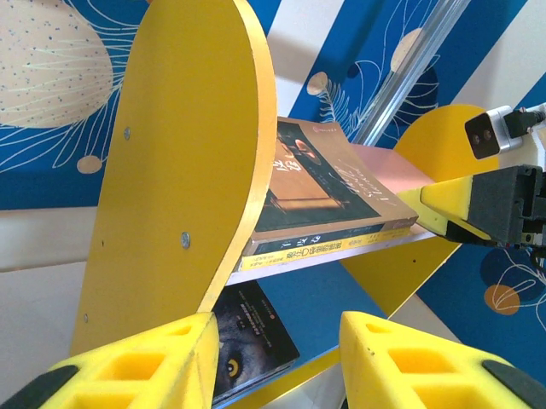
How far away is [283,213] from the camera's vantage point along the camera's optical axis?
0.222 meters

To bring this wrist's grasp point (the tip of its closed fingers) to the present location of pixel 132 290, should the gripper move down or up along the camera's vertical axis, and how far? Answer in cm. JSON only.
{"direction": "down", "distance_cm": 3.9}

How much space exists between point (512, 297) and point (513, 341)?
3.41 inches

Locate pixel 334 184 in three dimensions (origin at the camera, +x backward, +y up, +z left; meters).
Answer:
(-0.292, 0.017, -0.053)

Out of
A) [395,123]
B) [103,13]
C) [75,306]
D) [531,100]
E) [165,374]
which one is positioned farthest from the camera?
[395,123]

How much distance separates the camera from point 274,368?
0.420 meters

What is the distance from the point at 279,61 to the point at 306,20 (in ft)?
0.259

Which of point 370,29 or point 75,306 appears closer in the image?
point 75,306

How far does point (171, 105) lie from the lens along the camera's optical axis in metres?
0.223

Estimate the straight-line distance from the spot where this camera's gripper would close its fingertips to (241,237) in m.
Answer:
0.090

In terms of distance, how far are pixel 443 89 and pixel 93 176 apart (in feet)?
2.401

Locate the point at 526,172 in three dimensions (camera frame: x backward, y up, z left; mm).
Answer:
(-255, 24, -194)

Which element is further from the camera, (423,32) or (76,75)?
(423,32)

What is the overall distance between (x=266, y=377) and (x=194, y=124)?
0.343 metres

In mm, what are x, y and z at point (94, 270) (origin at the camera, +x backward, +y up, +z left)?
(-375, -75, 202)

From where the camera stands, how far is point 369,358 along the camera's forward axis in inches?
2.60

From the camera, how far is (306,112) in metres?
0.709

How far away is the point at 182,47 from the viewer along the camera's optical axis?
21.0 centimetres

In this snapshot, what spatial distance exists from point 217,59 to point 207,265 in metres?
0.116

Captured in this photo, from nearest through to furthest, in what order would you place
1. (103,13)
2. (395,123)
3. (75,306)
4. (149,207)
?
(149,207), (103,13), (75,306), (395,123)

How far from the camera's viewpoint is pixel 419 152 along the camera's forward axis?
1.953 ft

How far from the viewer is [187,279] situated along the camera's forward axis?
21.5 cm

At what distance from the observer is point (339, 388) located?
65.0 cm

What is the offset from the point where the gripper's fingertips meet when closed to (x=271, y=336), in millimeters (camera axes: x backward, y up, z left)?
(-359, -144, 4)

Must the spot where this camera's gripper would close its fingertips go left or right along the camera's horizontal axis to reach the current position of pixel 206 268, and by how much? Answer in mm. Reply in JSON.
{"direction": "left", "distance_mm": 41}

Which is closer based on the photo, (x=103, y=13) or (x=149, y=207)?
(x=149, y=207)

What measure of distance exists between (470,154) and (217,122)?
49.4 cm
